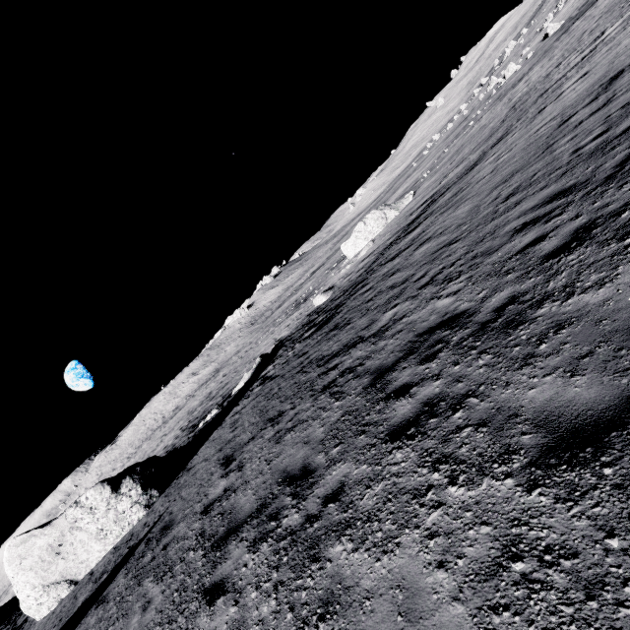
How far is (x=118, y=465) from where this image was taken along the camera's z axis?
65.3 metres

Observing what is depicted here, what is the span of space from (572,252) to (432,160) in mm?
47477

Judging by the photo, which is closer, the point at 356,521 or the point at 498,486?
the point at 498,486

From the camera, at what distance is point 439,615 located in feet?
7.80

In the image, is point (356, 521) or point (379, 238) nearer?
point (356, 521)

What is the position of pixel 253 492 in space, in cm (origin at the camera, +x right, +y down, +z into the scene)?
(-127, 366, 648)

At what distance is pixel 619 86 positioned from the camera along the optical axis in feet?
32.7

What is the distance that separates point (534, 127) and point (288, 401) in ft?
55.5

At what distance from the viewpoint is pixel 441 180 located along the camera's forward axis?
26.4 m

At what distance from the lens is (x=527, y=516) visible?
2.48 meters

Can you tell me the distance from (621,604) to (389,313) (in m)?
8.24

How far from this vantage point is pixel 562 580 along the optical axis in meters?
2.04

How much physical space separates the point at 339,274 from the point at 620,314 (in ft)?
94.0

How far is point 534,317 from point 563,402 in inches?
70.8

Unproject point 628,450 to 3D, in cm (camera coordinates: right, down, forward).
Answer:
(233, 101, 234)

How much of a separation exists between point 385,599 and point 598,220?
6.25 m

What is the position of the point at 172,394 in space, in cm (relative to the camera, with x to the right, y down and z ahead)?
(-3522, 1962, 7800)

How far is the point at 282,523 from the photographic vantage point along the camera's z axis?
485 cm

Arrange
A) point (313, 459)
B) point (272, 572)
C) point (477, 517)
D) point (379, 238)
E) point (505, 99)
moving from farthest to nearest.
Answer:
point (505, 99) → point (379, 238) → point (313, 459) → point (272, 572) → point (477, 517)

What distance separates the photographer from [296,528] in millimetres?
4484

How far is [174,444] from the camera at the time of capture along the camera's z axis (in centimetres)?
2933

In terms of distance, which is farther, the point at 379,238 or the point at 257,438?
the point at 379,238

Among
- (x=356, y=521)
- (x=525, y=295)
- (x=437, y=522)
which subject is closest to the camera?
(x=437, y=522)
